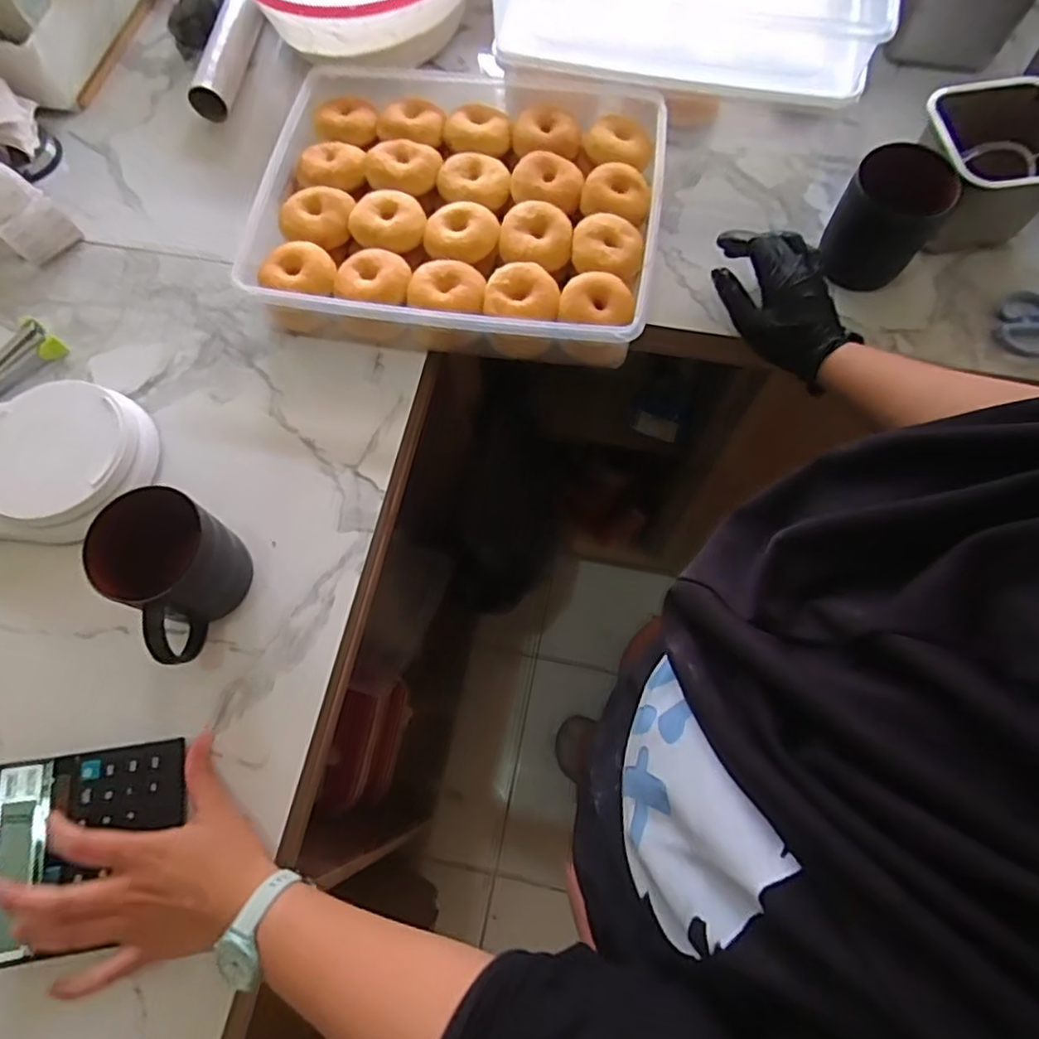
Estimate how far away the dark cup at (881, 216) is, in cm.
56.1
